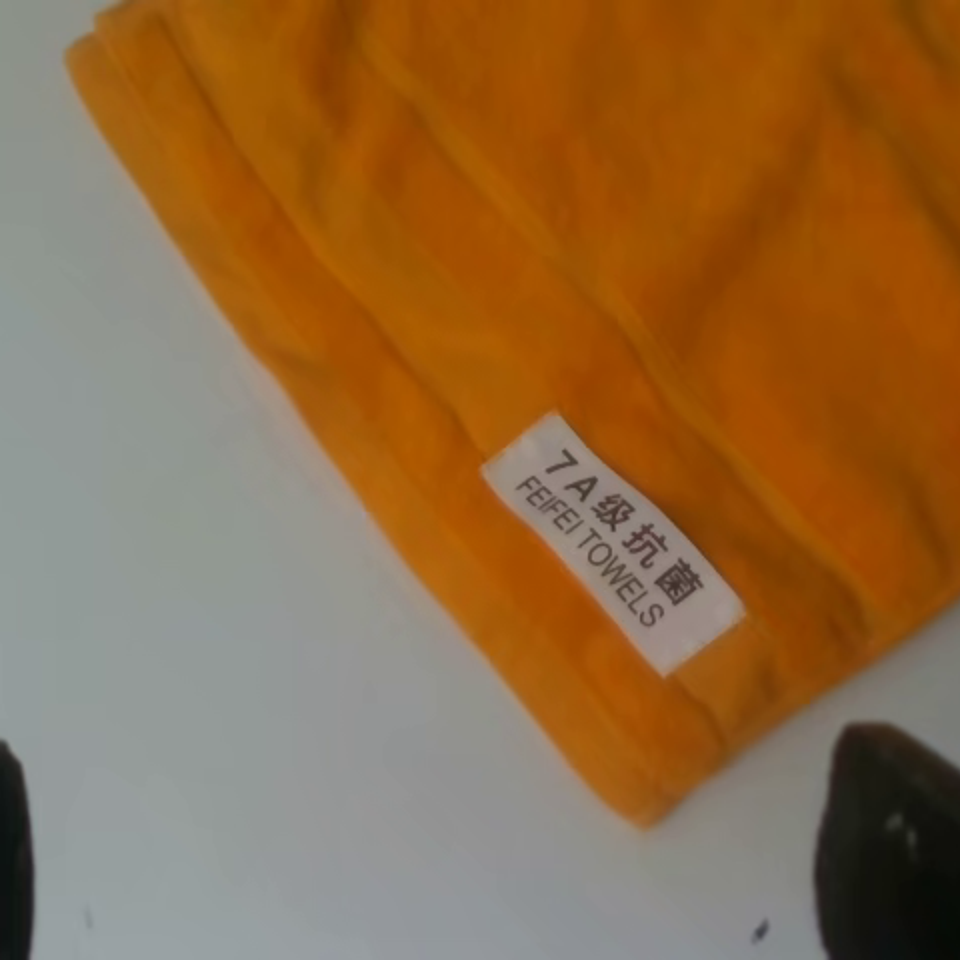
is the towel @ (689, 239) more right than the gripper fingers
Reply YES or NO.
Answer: YES.
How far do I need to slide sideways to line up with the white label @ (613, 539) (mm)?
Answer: Right: 65 mm.
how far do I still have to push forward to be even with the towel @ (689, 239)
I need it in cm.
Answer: Roughly 27.7 cm.
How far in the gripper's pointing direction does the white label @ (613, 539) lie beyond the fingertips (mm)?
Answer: Roughly 206 mm.
